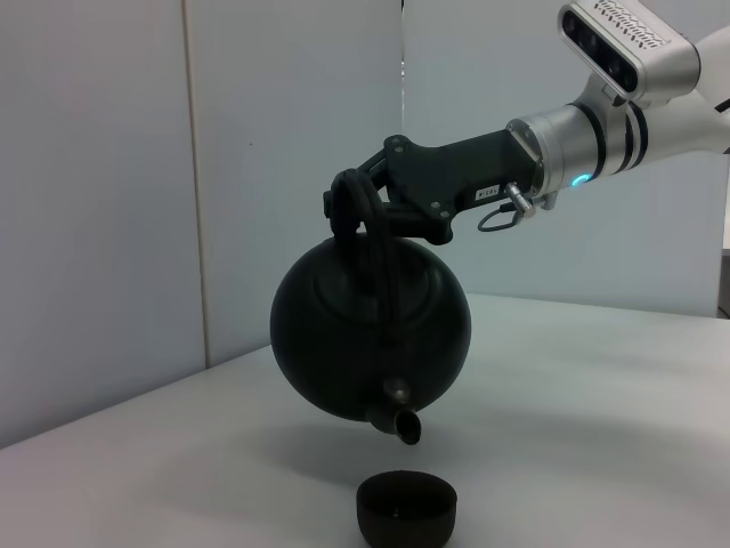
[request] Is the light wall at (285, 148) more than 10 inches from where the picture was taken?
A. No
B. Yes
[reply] B. Yes
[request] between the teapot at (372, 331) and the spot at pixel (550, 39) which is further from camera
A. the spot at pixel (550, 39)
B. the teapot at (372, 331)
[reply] A. the spot at pixel (550, 39)
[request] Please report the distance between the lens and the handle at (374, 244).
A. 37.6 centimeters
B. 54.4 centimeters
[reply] A. 37.6 centimeters
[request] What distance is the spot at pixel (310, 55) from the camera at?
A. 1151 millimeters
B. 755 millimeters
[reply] B. 755 millimeters
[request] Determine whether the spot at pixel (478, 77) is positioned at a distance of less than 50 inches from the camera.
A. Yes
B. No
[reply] A. Yes
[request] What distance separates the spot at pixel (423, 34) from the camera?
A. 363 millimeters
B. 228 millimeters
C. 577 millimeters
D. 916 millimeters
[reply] D. 916 millimeters
